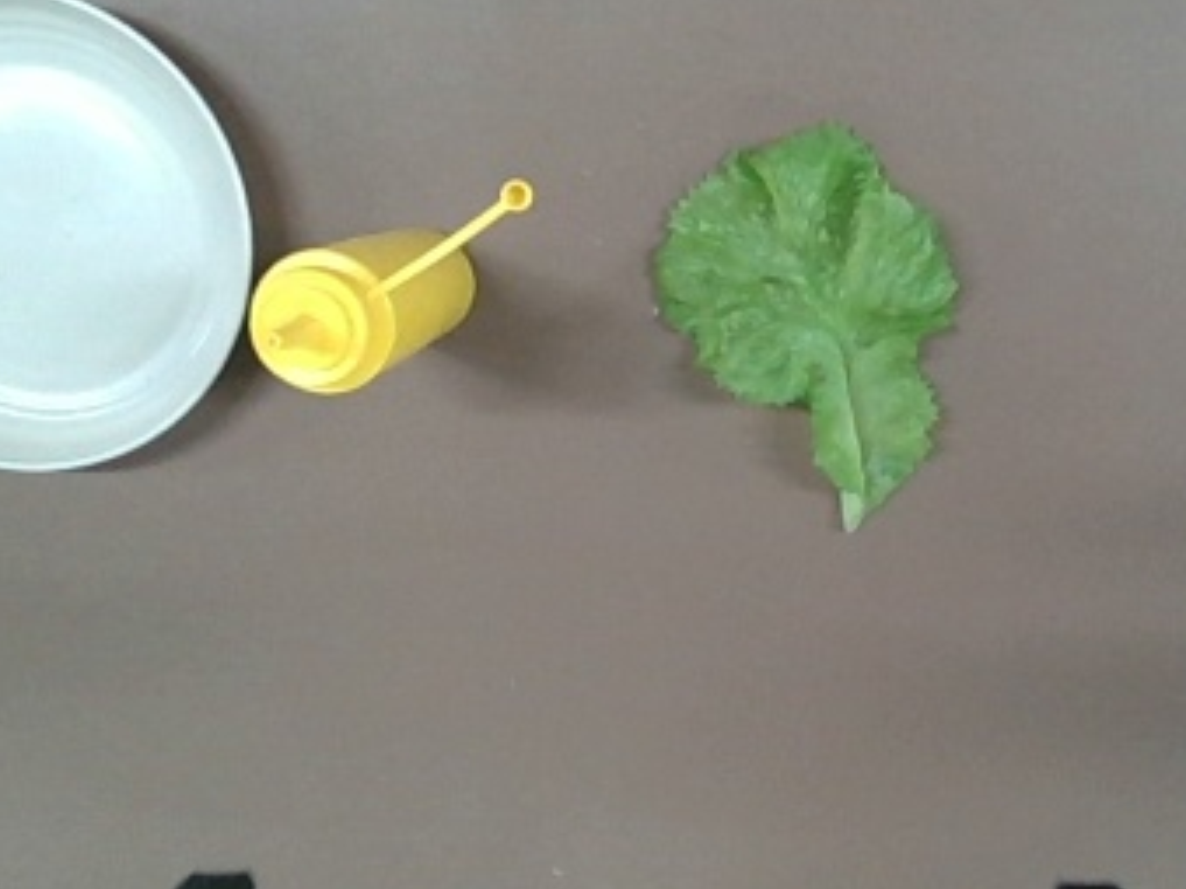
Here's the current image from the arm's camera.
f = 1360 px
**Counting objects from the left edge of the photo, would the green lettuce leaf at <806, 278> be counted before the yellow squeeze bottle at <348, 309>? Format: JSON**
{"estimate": "no"}

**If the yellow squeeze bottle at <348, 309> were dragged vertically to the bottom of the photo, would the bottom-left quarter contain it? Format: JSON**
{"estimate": "yes"}

